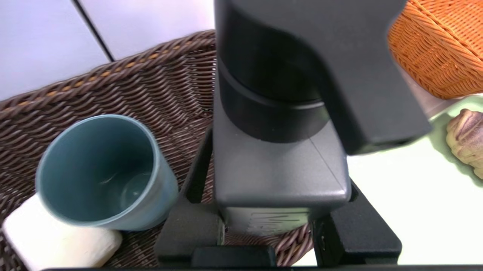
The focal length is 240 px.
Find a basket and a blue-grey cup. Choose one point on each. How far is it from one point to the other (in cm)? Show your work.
Basket: pixel (435, 38), depth ≈ 27.9 cm
Blue-grey cup: pixel (106, 184), depth ≈ 22.9 cm
Difference in the image plane ≈ 38.7 cm
Depth difference = 27.9 - 22.9 = 5.0 cm
Total distance = √(difference in the image plane² + depth difference²) = √(38.7² + 5.0²) = 39.0 cm
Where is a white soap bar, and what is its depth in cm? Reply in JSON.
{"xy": [53, 245], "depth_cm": 19.8}
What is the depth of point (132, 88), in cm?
21.3
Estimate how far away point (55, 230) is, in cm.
20.2
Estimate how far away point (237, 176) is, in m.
0.070
